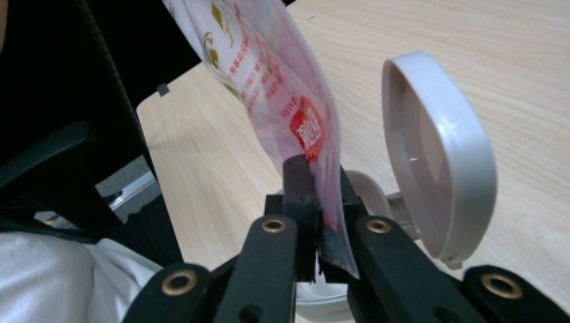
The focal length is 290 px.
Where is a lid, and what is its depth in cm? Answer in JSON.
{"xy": [449, 150], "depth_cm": 8.2}
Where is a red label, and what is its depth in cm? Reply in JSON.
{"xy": [307, 124], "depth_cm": 10.2}
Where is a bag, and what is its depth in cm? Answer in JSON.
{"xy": [243, 37], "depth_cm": 12.4}
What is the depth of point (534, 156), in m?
0.248
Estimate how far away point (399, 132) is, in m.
0.153
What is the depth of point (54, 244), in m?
0.337
